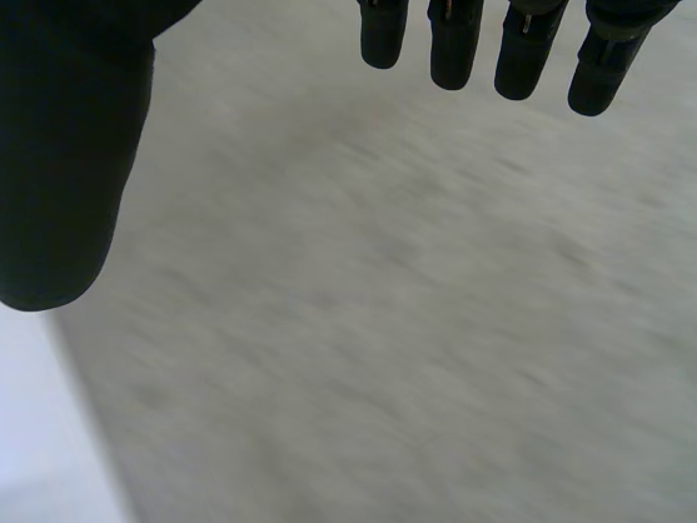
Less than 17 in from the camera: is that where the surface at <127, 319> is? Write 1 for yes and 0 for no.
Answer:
0
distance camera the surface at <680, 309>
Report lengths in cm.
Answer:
53.7 cm.
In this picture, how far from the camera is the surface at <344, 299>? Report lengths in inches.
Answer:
22.2 in.
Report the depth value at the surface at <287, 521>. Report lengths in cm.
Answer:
50.9 cm.
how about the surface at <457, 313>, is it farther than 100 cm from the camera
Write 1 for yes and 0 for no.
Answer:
0
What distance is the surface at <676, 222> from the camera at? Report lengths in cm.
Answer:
56.2 cm.
